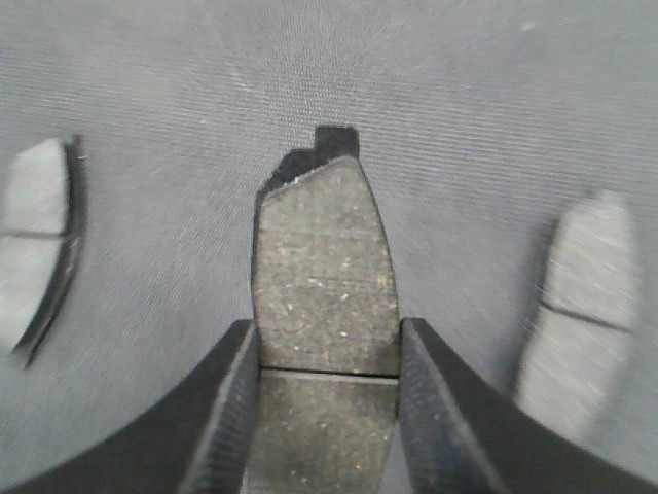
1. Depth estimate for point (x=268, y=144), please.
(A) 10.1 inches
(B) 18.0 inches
(A) 10.1 inches
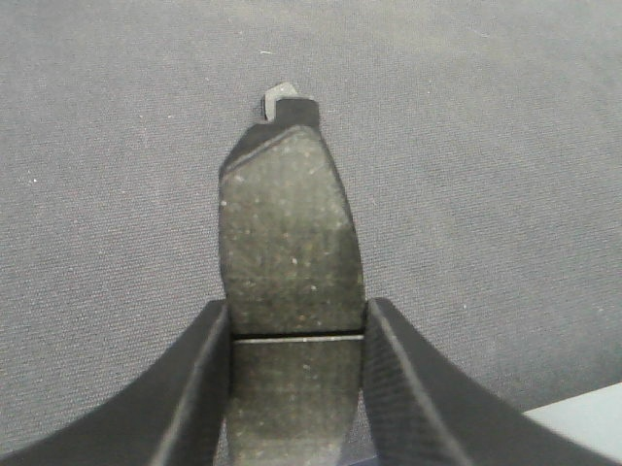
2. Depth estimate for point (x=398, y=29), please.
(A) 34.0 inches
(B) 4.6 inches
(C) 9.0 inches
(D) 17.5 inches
(D) 17.5 inches
